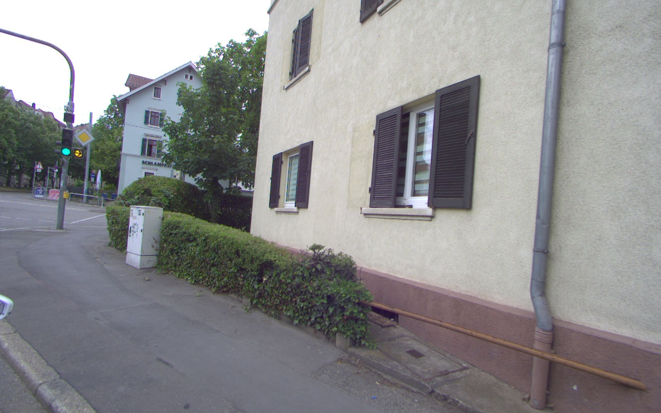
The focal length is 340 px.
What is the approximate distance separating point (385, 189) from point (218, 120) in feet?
26.0

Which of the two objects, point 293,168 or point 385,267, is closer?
point 385,267

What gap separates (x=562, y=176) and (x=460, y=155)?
39.6 inches

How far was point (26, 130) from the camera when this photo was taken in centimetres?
4973

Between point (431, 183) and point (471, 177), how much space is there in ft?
1.86

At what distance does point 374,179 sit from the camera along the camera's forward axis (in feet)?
16.0

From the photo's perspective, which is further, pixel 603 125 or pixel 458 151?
pixel 458 151

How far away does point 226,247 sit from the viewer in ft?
15.1

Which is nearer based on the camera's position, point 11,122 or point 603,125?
point 603,125

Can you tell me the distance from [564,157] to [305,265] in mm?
4642

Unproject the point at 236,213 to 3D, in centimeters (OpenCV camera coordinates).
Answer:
(-361, -8, 1282)

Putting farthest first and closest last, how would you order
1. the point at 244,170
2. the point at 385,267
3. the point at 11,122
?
1. the point at 11,122
2. the point at 244,170
3. the point at 385,267

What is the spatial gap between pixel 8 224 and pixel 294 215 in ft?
35.0

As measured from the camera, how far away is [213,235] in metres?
4.74

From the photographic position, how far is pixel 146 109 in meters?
37.2

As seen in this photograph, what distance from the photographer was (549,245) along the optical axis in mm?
2660

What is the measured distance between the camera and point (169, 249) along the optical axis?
18.7 feet

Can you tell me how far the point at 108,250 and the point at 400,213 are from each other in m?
6.49

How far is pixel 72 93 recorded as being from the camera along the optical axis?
10.8m

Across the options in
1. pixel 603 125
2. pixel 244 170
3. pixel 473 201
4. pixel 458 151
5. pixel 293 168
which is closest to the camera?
pixel 603 125

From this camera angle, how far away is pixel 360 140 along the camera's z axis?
17.3 ft

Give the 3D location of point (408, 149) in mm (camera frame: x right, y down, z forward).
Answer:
(1076, -905, 4806)

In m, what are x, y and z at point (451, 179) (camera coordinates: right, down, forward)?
(1.26, -0.37, 3.57)
